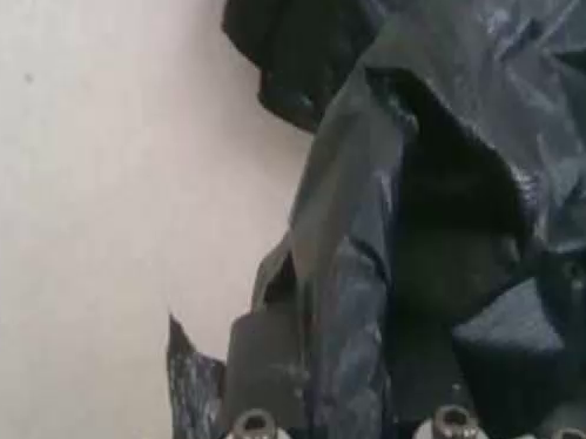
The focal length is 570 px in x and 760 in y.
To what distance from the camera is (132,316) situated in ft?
1.54

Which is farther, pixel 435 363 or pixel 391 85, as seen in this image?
pixel 391 85

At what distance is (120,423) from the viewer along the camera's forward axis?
20.20 inches

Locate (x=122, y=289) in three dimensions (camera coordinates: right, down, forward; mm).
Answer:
(-138, 43, 460)

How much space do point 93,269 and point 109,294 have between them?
2.1cm

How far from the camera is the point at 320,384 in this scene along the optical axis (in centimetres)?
10.4

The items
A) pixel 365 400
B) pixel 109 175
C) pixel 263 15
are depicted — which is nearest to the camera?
pixel 365 400

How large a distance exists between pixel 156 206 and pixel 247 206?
69 mm

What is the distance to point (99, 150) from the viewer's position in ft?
1.36

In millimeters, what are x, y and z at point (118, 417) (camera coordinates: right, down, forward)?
(-158, 135, 509)

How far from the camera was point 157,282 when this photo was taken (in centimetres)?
46.2

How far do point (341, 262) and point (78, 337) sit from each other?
41.2 cm

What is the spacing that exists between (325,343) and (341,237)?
0.02 meters

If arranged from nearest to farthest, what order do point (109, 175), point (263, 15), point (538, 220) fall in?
point (538, 220) → point (263, 15) → point (109, 175)

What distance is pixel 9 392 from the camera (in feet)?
1.59

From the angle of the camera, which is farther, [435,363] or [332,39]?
[332,39]

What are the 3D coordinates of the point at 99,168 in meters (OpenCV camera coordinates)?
(-0.142, -0.028, 0.419)

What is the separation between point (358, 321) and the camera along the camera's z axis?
4.20 inches

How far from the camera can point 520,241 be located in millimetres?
133

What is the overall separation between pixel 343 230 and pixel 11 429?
48.3 cm

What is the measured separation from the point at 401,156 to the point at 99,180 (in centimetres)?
34.2

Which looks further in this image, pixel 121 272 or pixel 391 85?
pixel 121 272

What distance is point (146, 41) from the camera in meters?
0.39
